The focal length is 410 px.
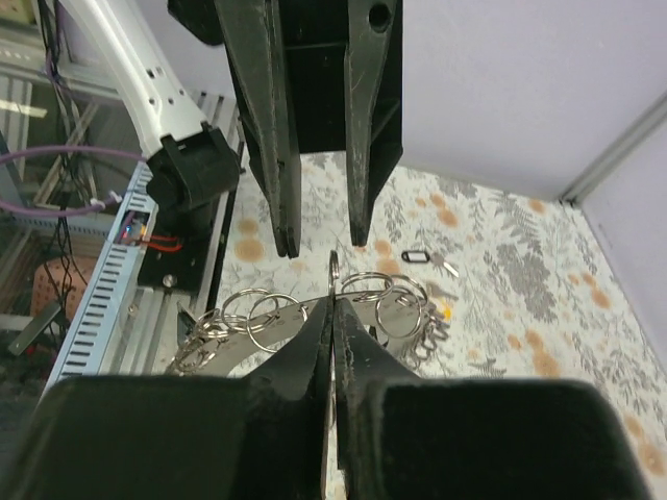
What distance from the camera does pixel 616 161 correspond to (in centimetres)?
81.0

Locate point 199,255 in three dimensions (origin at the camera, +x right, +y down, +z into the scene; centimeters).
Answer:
(-17.1, 0.1, 50.5)

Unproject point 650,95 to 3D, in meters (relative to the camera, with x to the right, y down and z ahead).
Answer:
(0.560, -0.285, 0.721)

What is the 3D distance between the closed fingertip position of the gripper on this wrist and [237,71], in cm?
9.2

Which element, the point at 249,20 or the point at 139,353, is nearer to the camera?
the point at 249,20

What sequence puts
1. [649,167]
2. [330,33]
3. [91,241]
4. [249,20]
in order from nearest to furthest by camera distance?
[249,20]
[330,33]
[91,241]
[649,167]

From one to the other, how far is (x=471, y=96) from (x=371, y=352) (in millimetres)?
732

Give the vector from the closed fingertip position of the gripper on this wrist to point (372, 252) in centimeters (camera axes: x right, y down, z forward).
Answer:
(5.3, -2.2, 45.6)

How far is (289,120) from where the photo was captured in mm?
151

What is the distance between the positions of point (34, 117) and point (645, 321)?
1053 mm

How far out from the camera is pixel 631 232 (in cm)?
76.6

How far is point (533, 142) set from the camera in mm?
797

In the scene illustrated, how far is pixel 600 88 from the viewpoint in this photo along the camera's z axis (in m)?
0.708

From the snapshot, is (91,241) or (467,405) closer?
(467,405)

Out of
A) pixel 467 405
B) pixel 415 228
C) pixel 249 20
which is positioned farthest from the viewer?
pixel 415 228

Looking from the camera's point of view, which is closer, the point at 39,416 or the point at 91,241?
the point at 39,416

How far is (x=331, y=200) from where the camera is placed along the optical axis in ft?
2.114

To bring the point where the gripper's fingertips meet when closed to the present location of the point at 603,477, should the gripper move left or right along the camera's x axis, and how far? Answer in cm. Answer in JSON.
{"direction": "right", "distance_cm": 2.0}

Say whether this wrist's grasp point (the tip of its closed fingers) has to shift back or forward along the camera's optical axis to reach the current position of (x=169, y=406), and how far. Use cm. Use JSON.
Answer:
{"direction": "back", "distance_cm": 11.6}

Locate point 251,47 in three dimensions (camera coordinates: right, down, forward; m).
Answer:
(-0.030, -0.074, 0.144)

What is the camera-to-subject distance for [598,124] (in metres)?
0.767

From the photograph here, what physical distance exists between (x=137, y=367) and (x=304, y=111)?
34.6 centimetres

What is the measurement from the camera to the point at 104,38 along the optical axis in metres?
0.376

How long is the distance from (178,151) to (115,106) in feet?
1.153

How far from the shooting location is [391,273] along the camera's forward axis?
1.945ft

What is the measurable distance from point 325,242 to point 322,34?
0.429 meters

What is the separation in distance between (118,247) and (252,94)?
1.371 ft
